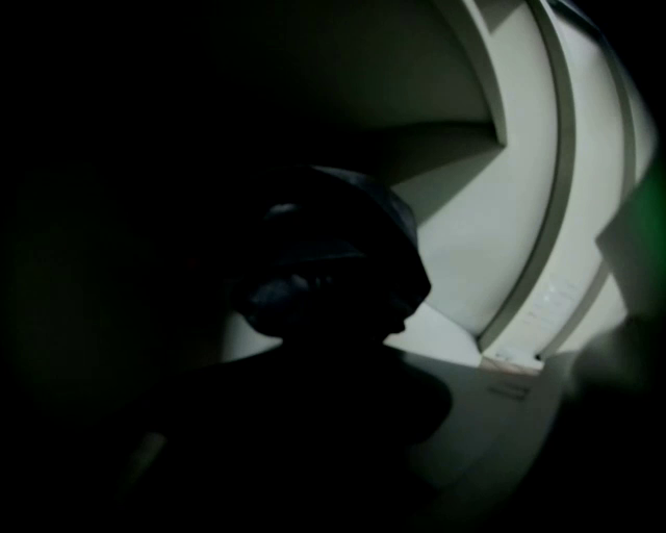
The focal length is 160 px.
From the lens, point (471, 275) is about 14 cm away.
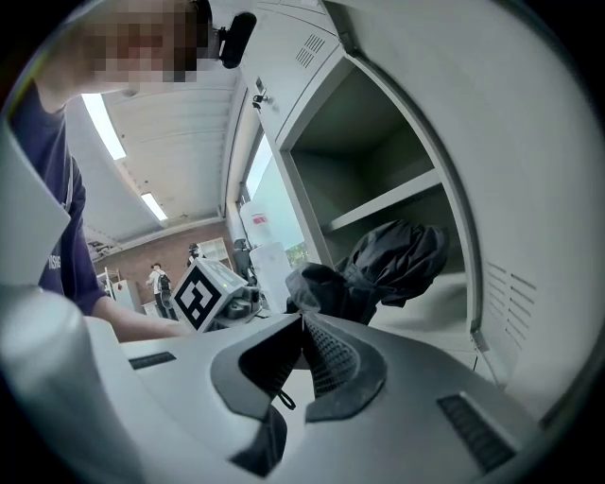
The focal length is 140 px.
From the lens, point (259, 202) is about 138 cm away.
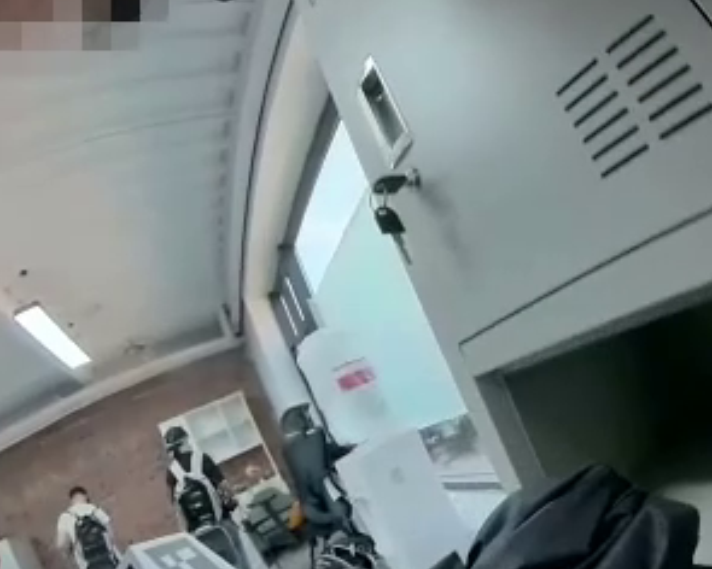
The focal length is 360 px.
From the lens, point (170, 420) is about 411 cm away.
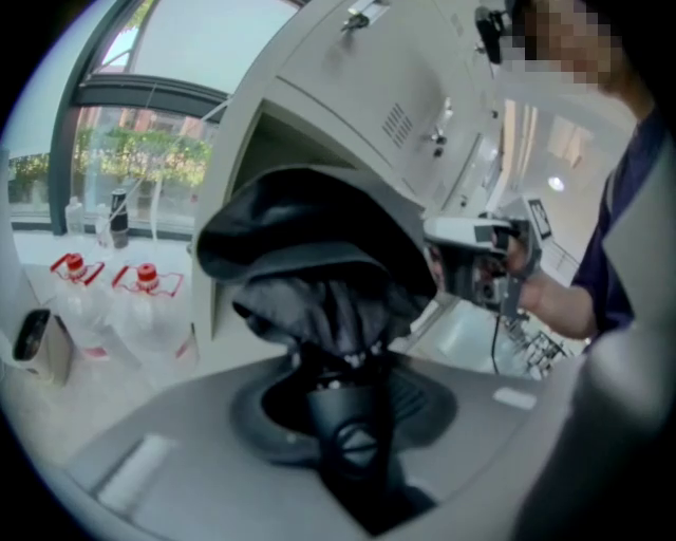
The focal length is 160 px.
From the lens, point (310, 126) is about 16 cm away.
